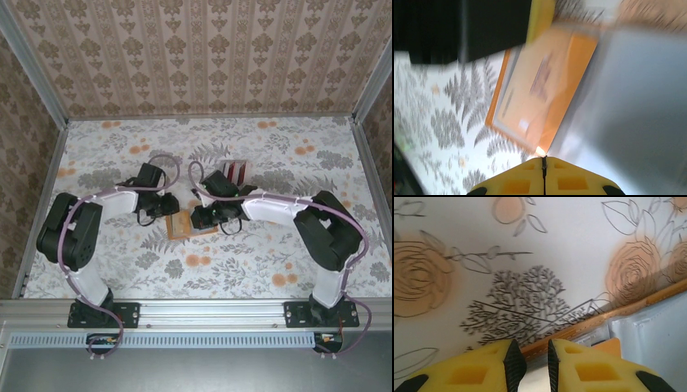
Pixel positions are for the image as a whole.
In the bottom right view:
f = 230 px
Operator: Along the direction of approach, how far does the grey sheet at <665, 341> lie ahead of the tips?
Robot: about 0.8 in
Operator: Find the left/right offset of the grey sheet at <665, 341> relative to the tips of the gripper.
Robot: right: 2.8 in
